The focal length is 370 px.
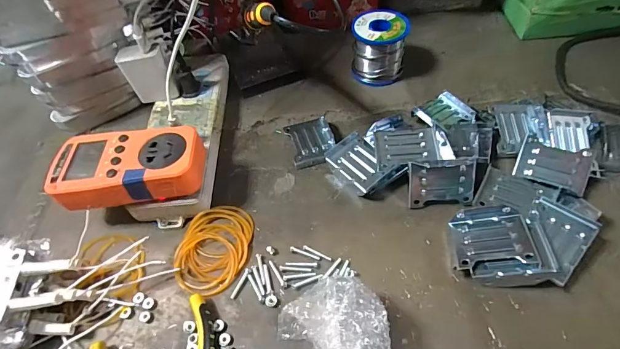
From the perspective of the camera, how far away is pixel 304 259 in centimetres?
31.8

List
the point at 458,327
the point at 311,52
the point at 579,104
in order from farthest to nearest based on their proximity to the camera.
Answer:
the point at 311,52, the point at 579,104, the point at 458,327

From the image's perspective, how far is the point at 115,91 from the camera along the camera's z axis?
44.4cm

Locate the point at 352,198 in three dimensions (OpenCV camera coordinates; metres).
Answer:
(0.041, 0.023, 0.354)

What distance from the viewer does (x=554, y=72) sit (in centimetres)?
43.2

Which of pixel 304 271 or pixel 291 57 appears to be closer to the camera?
pixel 304 271

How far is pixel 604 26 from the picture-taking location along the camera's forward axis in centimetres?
45.8

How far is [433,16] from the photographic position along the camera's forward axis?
0.523 m

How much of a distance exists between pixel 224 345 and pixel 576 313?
0.881 ft

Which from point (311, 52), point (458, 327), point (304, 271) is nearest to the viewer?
point (458, 327)

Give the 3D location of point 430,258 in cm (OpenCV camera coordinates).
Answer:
(10.3, 7.2, 31.3)

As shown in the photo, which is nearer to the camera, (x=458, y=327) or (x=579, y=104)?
(x=458, y=327)

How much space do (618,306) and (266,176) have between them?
0.315m

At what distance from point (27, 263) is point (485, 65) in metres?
0.524

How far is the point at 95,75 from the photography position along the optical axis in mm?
417

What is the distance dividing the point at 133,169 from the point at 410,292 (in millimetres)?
252

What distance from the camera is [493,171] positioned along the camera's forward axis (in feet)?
1.130

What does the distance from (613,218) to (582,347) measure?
0.415ft

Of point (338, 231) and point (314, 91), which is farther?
point (314, 91)

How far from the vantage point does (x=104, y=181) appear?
306 millimetres

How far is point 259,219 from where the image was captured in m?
0.347

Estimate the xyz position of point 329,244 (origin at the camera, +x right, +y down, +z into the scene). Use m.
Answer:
(0.018, 0.062, 0.327)

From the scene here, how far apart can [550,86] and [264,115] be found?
0.331 metres
